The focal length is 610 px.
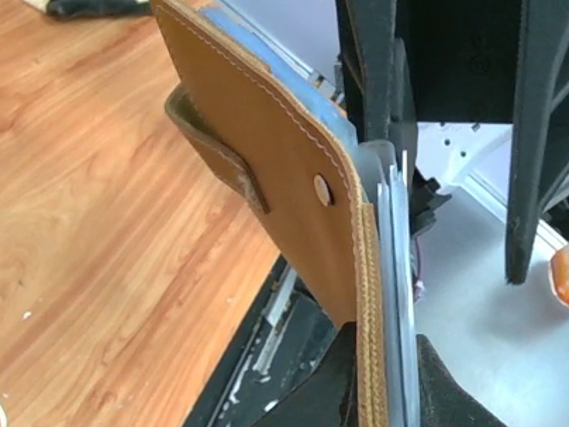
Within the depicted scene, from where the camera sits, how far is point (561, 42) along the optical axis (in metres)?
0.123

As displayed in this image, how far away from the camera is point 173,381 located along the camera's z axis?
1.621 feet

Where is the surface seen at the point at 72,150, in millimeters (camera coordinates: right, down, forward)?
(-179, -53, 572)

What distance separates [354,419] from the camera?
0.086m

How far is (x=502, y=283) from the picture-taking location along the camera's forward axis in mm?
810

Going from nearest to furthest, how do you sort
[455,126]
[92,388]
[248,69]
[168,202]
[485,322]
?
[248,69] < [92,388] < [455,126] < [168,202] < [485,322]

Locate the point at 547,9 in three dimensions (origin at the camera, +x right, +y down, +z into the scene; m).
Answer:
(0.056, -0.044, 0.126)

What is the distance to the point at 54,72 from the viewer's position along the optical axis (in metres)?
0.611

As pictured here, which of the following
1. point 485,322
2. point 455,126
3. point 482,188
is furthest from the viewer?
point 482,188

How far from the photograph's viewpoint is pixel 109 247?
53.5 cm

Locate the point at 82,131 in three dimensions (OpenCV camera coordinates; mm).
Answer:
(-175, -71, 589)

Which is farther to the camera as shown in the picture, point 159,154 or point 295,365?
point 159,154

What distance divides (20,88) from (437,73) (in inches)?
19.06

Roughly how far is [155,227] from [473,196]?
1.703 feet

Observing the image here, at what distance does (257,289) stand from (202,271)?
5.6cm

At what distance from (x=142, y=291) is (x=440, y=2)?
40.8cm

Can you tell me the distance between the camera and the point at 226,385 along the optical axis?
1.690ft

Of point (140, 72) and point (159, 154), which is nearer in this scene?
point (159, 154)

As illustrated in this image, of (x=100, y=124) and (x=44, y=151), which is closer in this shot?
(x=44, y=151)

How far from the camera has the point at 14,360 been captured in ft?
1.470

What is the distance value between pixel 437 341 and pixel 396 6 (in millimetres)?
591

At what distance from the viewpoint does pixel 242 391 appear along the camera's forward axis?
518 mm

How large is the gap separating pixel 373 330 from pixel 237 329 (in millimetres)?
466
